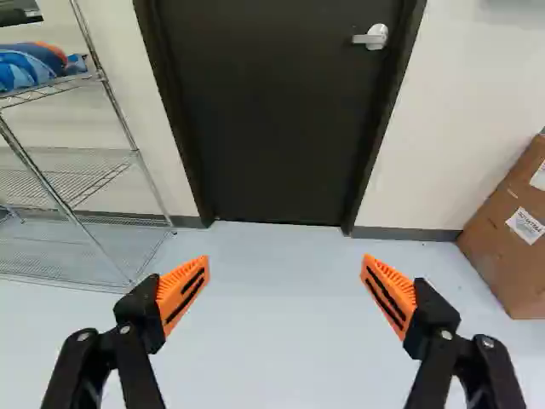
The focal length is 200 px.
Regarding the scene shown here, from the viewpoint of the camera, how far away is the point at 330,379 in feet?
2.494

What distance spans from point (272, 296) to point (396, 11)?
1261 mm

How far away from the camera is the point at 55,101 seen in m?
0.928

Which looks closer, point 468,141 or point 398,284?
point 398,284

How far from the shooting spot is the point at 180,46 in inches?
33.30

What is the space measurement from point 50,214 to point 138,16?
1.497m

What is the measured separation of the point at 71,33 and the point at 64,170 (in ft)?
2.362

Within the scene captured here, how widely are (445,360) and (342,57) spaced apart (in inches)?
40.53

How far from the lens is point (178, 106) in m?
0.931

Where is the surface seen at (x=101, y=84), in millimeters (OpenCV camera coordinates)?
(-792, -574, 881)

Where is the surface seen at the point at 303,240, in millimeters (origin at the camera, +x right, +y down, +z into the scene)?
(149, 169, 1282)

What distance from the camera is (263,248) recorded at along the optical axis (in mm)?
1238

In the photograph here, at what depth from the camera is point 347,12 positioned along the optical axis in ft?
2.392

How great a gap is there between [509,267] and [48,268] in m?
2.387

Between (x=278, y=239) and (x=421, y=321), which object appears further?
(x=278, y=239)

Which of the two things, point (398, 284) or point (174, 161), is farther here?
point (174, 161)

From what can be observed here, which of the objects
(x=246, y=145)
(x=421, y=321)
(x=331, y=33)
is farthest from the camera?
(x=246, y=145)

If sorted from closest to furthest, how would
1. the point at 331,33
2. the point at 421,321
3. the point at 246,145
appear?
the point at 421,321 → the point at 331,33 → the point at 246,145

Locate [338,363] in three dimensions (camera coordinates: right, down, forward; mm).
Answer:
(233, 595, 800)

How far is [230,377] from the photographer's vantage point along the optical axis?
761 mm

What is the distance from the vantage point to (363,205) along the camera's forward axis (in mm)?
1171

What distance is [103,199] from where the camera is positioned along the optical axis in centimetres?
127.2

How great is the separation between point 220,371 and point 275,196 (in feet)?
2.927
